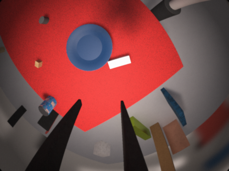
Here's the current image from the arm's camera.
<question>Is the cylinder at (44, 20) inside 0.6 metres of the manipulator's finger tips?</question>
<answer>Yep.</answer>
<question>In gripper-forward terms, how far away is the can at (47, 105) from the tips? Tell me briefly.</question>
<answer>Roughly 0.177 metres.</answer>
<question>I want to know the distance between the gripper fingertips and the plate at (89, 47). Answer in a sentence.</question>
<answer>It's 0.267 metres.</answer>
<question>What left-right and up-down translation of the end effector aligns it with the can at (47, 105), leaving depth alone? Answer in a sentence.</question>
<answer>Shift 0.336 metres to the left and 0.180 metres down.</answer>
